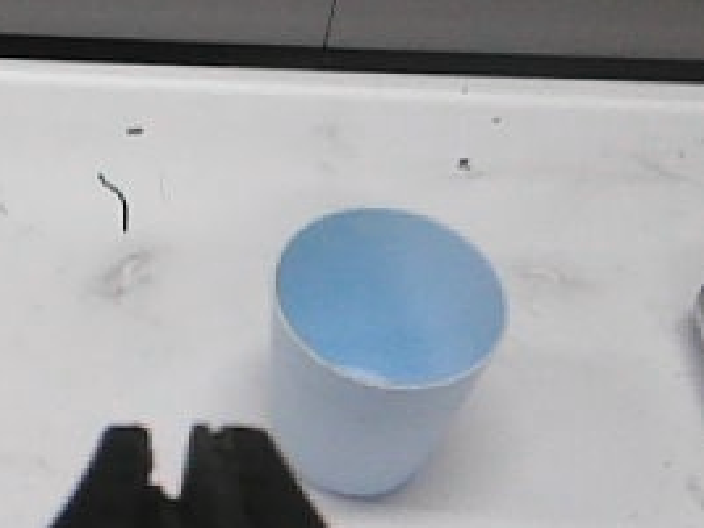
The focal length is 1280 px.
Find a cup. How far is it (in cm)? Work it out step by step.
Position in the image: (387, 298)
Opposite edges: (377, 494), (397, 211)
Size in the image = √((397 - 377)² + (494 - 211)²) = 284 px
Real size ≈ 9.8 cm
Depth = focal length · real size / size in the image = 1280 · 9.8 / 284 = 44.2 cm
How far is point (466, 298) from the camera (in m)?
0.436
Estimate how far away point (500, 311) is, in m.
0.414
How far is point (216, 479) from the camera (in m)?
0.114
